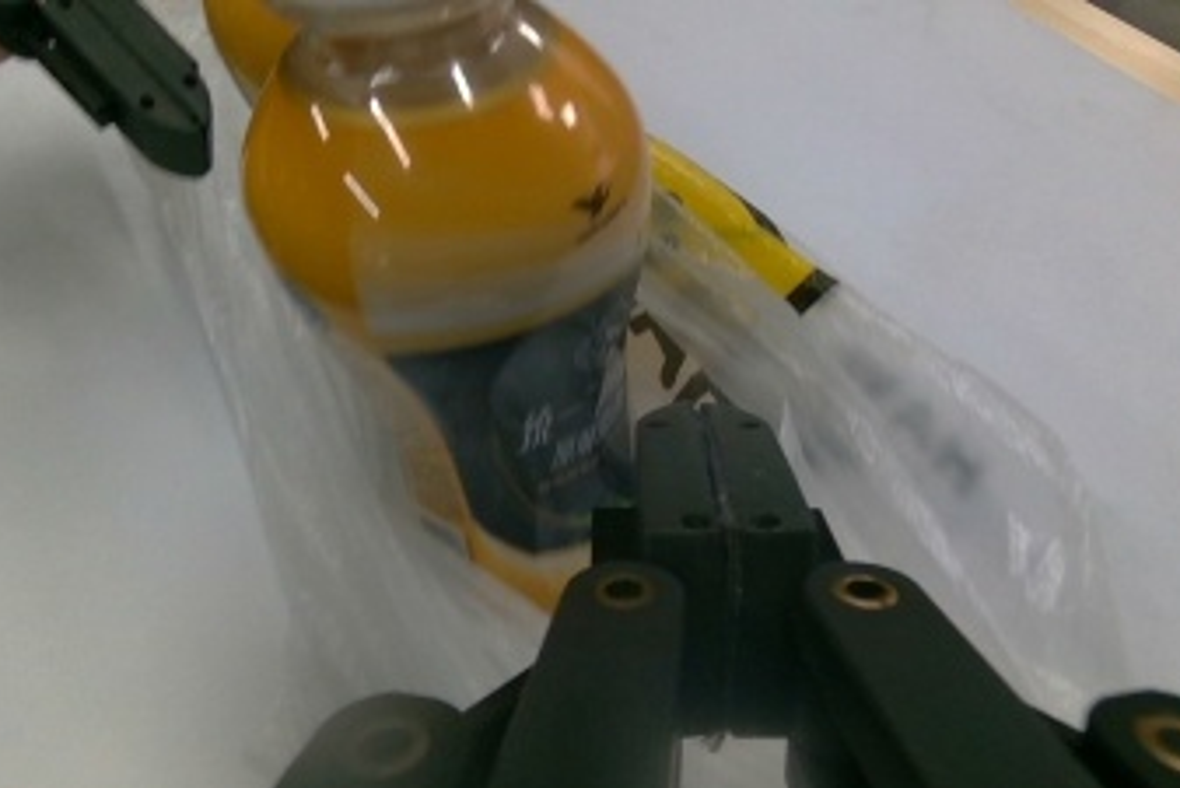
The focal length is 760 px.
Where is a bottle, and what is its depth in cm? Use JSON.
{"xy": [446, 169], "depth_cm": 9.3}
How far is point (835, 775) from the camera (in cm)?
6.6
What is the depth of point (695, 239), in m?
0.256
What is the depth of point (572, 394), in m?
0.118
